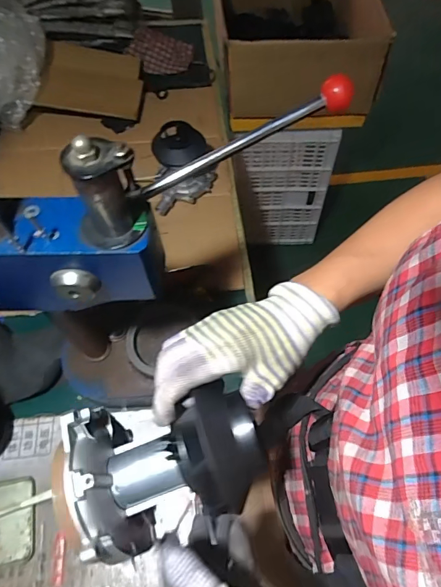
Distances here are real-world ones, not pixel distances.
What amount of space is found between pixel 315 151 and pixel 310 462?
110.9cm

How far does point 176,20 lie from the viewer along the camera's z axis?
1287 millimetres

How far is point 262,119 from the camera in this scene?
115.1 cm

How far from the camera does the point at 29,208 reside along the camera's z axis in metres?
0.420

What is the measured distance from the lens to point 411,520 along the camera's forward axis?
18.7 cm

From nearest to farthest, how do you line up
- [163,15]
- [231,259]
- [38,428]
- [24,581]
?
1. [24,581]
2. [38,428]
3. [231,259]
4. [163,15]

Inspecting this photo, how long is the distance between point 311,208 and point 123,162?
123.5 cm

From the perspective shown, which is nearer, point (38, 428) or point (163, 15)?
point (38, 428)

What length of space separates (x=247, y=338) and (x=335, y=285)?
0.096 metres

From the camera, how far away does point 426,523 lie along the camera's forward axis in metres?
0.177

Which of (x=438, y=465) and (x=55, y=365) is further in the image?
(x=55, y=365)

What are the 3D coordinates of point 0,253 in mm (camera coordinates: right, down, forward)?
(-202, -37, 401)

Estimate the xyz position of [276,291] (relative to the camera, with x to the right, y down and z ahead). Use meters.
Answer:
(0.051, -0.002, 0.358)

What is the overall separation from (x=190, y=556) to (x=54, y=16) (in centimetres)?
127.5

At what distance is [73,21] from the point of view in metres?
1.121

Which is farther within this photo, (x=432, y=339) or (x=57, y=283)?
(x=57, y=283)

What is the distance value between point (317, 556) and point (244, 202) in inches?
48.47

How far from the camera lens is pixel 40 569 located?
0.601 m

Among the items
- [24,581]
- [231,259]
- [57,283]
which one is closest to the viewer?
[57,283]

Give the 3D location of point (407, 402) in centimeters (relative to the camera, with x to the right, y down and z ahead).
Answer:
(10.2, 5.9, 21.1)

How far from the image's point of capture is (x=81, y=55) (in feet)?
3.587

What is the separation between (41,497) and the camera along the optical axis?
2.078 ft

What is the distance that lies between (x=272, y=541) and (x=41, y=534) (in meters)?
0.342
